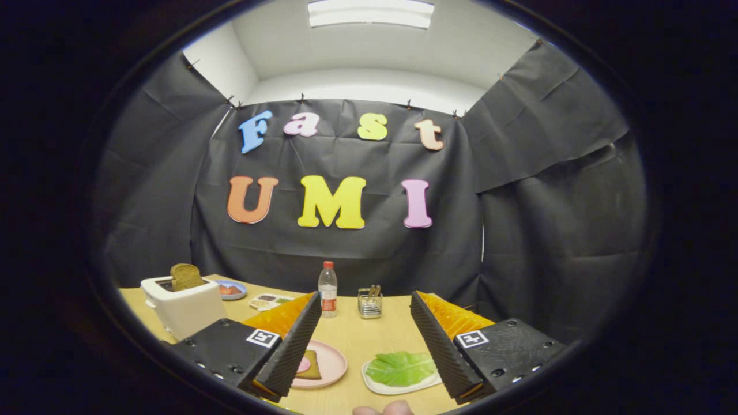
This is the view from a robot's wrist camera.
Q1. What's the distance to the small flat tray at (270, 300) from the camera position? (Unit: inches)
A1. 21.2 in or so.

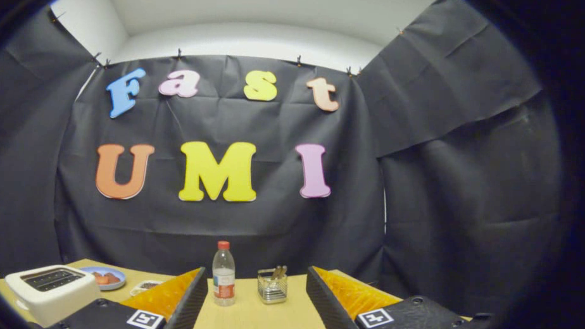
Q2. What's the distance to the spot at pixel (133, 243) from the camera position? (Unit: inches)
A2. 24.6 in or so.

